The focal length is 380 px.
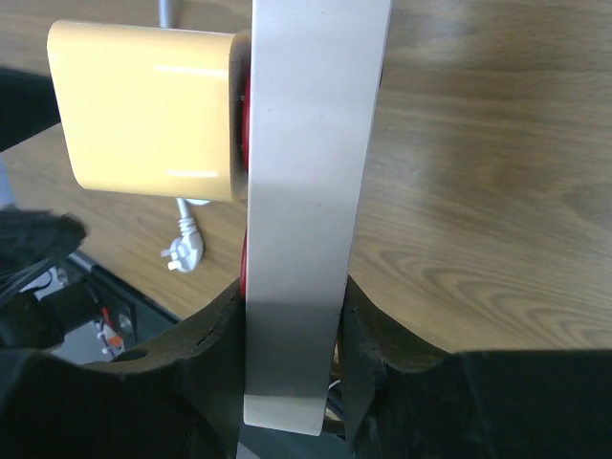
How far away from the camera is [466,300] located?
0.228 m

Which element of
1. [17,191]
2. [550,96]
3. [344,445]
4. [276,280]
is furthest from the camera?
[17,191]

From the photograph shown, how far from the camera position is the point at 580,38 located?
0.510ft

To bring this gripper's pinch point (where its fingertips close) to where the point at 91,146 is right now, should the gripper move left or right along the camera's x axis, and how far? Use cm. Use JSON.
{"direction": "left", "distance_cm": 5.0}

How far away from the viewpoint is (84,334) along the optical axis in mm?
671

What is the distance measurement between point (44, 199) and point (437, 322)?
1.883 ft

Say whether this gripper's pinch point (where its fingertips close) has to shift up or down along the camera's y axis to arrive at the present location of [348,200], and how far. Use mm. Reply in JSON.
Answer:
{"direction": "up", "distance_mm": 27}

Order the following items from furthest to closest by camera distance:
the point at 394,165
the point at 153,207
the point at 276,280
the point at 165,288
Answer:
the point at 165,288 → the point at 153,207 → the point at 394,165 → the point at 276,280

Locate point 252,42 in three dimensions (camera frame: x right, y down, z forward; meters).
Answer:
(-0.011, -0.039, 0.078)

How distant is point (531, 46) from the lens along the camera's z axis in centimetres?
16.5

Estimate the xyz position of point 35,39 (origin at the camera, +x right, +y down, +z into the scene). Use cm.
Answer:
(-29.2, -20.7, 40.1)

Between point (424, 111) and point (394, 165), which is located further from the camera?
point (394, 165)

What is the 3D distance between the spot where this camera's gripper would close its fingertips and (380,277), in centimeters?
12.3

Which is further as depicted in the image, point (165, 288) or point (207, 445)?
point (165, 288)

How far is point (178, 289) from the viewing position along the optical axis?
0.422 m

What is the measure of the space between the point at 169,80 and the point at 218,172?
0.94 inches

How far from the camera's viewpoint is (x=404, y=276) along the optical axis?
0.247 metres

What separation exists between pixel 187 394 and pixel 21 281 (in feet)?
0.308

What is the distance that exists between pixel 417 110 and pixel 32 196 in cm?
61.0

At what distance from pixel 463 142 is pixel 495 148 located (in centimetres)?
1.6

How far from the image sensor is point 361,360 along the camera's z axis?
76 millimetres

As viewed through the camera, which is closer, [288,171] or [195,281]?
[288,171]

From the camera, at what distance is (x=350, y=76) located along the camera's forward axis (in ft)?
0.262

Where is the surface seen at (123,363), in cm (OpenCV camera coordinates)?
(-3.1, 2.2, 6.4)

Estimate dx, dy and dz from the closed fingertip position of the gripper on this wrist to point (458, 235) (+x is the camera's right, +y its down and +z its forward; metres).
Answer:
(0.092, -0.017, 0.067)

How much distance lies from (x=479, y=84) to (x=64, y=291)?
56.4 cm

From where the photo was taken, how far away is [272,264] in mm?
102
